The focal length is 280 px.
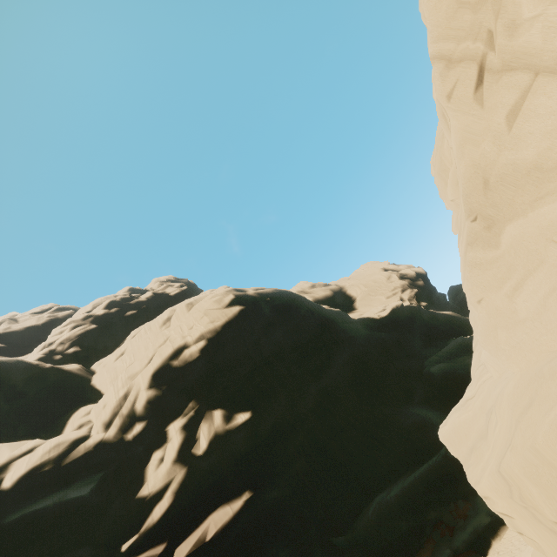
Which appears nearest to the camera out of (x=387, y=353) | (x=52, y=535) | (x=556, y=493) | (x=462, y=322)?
(x=556, y=493)

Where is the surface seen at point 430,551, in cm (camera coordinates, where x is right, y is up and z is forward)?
(1266, -2275, 2322)

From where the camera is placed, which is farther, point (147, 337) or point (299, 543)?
point (147, 337)

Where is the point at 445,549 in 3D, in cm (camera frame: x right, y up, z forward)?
(1341, -2181, 2241)

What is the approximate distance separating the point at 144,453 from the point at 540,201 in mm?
33837

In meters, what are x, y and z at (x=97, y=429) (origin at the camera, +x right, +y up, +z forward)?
(-18.15, -15.11, 27.86)

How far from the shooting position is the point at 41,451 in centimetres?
2550

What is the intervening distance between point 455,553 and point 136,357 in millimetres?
37687

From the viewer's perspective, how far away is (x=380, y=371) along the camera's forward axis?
40156 millimetres

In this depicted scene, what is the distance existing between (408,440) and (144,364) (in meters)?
29.5

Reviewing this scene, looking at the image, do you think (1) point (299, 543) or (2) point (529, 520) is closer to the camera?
(2) point (529, 520)

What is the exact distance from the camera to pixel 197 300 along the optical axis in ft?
135

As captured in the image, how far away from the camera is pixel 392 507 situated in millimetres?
27156

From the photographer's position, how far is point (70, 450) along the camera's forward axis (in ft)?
85.7

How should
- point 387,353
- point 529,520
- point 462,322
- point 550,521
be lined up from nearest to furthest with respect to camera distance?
point 550,521 < point 529,520 < point 387,353 < point 462,322

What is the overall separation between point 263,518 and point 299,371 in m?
15.0

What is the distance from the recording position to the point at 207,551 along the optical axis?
66.0 ft

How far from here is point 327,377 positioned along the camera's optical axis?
120 ft

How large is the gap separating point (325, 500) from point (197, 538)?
35.2ft

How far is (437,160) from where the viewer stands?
58.3ft

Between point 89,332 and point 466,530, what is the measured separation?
53604 millimetres

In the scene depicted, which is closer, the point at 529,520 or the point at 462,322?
the point at 529,520

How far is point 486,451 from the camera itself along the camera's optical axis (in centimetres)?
1079
